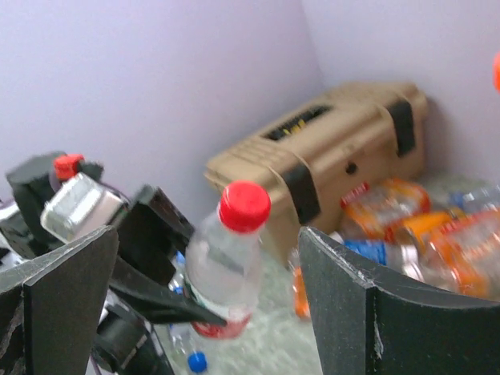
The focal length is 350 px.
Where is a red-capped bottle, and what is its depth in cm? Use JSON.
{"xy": [223, 280], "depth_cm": 25.7}
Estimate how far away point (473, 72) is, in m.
0.61
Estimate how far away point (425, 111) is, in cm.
69.6
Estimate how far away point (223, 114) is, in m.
0.87
